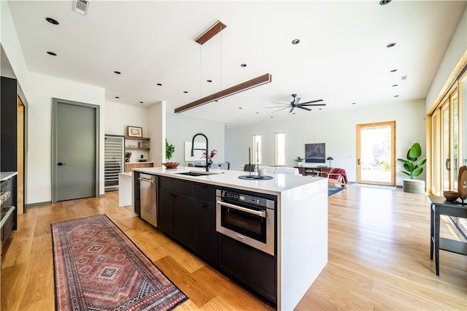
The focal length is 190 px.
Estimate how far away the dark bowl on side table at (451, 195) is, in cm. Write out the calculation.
Opposite edges: (443, 195), (458, 196)
True span ≈ 15.5 cm
Span in the image = √((458 - 443)² + (196 - 195)²) = 15 px
Depth = focal length × true span / span in the image = 190 × 15.5 / 15 = 196.3 cm
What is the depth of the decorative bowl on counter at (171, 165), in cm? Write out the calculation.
Opposite edges: (162, 164), (179, 164)
True span ≈ 31.5 cm
Span in the image = 179 - 162 = 17 px
Depth = focal length × true span / span in the image = 190 × 31.5 / 17 = 352.1 cm
